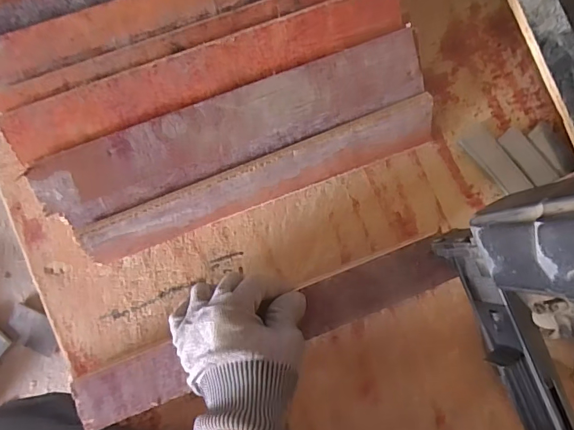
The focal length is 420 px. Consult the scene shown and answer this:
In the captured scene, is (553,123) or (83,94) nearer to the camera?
(83,94)

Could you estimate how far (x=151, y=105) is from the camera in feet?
1.265

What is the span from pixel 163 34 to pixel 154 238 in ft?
0.633

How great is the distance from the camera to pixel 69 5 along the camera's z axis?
0.373 meters

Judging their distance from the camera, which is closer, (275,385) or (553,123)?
(275,385)

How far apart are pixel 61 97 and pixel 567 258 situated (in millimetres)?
394

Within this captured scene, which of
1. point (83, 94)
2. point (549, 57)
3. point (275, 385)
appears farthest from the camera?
point (549, 57)

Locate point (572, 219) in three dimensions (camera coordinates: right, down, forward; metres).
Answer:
(0.150, 0.002, 0.223)

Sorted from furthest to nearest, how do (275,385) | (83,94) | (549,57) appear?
(549,57) → (83,94) → (275,385)

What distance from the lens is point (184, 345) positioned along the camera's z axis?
36.8cm

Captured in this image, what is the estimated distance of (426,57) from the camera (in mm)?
479

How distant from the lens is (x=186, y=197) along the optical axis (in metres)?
0.407

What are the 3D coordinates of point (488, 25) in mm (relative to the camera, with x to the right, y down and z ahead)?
(233, -219, 491)

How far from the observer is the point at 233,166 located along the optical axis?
1.381 ft

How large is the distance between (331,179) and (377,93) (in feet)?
0.348

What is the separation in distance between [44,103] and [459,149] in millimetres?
420

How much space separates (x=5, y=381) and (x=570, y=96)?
126.5cm

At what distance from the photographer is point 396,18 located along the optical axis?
0.398 m

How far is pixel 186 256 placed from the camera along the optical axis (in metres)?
0.458

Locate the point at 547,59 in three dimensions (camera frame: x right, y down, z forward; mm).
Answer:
(275, -165, 448)

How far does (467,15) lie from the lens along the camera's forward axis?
488 millimetres

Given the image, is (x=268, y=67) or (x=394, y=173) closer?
(x=268, y=67)

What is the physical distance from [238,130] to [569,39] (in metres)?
0.363
